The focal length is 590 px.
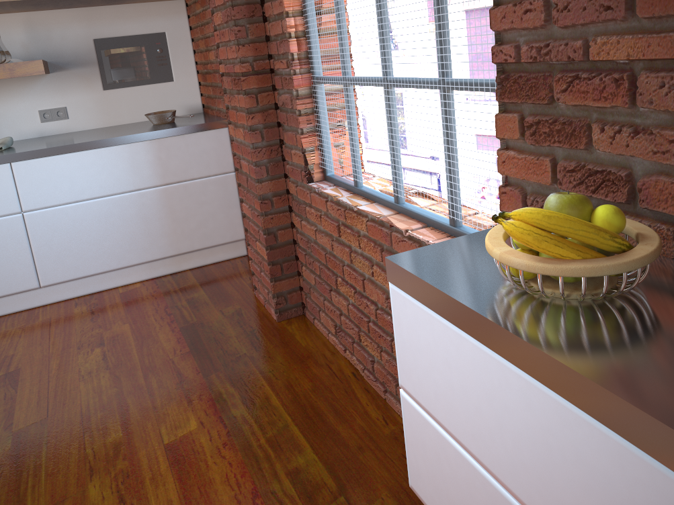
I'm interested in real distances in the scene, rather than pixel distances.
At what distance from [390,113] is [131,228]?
2.13 metres

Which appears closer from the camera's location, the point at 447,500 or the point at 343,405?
the point at 447,500

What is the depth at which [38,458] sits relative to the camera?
6.86ft

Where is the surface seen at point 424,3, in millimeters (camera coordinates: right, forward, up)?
(964, 6228, 2738)

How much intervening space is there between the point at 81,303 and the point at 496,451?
2943mm

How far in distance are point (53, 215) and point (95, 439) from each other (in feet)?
5.05

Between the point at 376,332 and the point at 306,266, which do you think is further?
the point at 306,266

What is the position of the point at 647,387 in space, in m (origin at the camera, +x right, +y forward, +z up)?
(0.32, 0.63, -0.14)

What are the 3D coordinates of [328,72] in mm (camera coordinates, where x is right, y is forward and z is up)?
(-32, 2298, 719)

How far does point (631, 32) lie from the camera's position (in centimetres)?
87

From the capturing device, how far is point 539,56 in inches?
41.1

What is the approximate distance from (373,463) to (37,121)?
307 centimetres

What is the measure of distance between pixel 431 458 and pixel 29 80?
140 inches

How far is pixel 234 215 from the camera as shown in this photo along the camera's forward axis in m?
3.64

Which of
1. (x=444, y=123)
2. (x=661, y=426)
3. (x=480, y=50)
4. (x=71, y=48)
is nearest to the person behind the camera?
(x=661, y=426)

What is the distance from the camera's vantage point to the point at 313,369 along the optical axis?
2.41 m

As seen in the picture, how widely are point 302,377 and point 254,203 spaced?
32.9 inches

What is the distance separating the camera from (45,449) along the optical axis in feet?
7.00

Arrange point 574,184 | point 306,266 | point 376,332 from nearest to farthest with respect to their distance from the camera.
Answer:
point 574,184
point 376,332
point 306,266

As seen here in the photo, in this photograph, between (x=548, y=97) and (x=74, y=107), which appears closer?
(x=548, y=97)

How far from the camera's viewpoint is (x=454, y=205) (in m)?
1.53

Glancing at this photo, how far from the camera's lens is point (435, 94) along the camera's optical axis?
6.52 meters

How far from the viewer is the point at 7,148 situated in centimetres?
329
